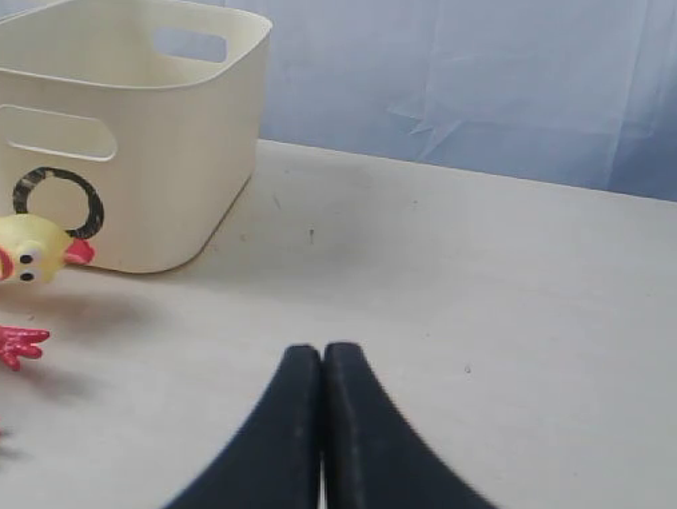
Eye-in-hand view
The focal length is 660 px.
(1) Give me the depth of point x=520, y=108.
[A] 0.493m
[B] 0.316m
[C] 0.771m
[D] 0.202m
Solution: C
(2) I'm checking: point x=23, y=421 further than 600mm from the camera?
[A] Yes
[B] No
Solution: B
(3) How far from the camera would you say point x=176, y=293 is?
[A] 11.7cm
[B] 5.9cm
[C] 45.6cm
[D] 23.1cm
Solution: C
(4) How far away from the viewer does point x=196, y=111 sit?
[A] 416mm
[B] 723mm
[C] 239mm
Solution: A
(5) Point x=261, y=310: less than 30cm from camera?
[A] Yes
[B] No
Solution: B
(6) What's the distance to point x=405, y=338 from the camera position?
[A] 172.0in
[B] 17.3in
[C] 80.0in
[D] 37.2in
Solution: B
